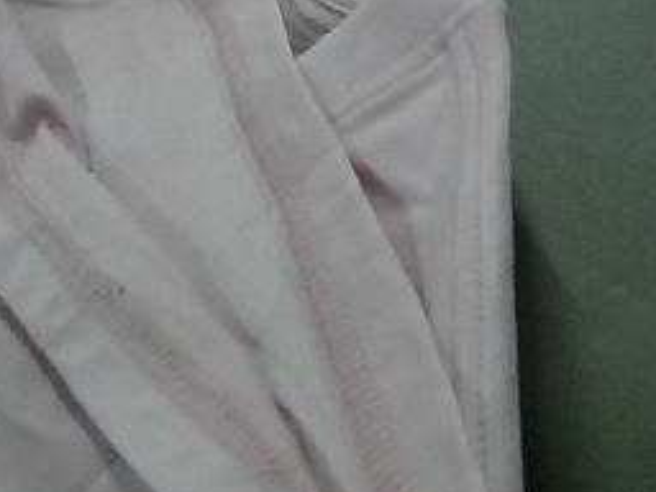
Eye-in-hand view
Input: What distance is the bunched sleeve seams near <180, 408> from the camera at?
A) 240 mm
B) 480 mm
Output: A
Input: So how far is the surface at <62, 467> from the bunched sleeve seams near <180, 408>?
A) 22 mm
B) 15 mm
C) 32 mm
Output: C
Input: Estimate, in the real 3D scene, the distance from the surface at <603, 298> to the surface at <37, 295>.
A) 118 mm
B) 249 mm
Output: A
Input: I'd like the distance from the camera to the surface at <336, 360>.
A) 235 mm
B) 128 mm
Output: A
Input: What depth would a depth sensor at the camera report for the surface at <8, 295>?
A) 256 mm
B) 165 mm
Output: A
